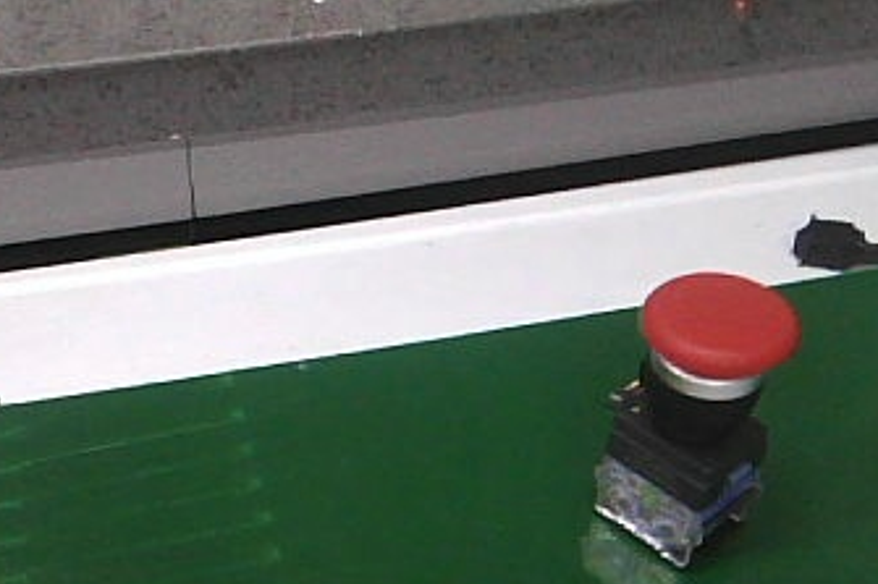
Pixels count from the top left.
Is the red button under 0.02 m across?
no
Holding the camera still, in which sideways direction must the red button be moved to be centred in the image?
left
